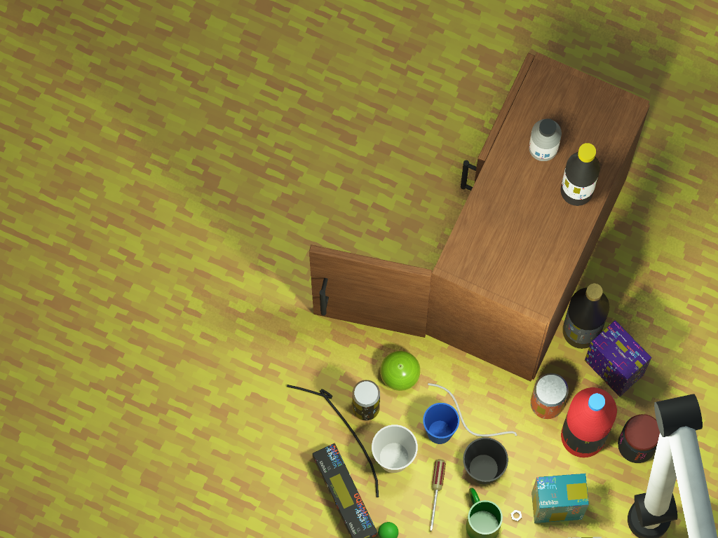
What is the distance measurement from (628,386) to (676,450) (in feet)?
2.18

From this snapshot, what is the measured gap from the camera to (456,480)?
5.16m

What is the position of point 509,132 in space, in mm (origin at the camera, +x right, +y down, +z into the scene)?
(275, -249, 4861)

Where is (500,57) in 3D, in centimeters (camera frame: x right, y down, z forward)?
(28.8, -42.8, 539.0)

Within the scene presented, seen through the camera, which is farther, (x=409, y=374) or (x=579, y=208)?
(x=409, y=374)

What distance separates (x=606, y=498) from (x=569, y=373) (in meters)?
0.26

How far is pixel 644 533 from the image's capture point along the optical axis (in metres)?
5.10

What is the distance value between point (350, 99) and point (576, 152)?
674mm

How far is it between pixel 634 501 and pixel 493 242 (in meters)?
0.60

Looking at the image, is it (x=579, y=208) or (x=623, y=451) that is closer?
(x=579, y=208)

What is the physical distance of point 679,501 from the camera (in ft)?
16.90

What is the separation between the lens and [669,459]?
467.4cm

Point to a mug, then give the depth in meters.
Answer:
[483,518], 5.138 meters

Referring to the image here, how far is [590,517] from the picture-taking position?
5.14m

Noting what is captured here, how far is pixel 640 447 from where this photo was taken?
5.05m

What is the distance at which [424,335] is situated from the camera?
205.28 inches

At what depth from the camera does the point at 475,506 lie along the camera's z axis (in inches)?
199.22
